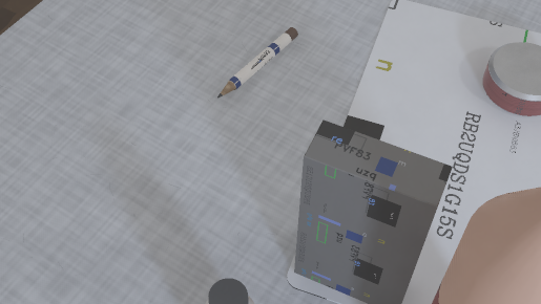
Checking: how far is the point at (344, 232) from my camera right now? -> ~583 mm
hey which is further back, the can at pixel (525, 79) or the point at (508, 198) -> the can at pixel (525, 79)
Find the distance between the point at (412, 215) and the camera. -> ~523 mm
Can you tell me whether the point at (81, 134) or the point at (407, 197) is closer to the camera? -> the point at (407, 197)
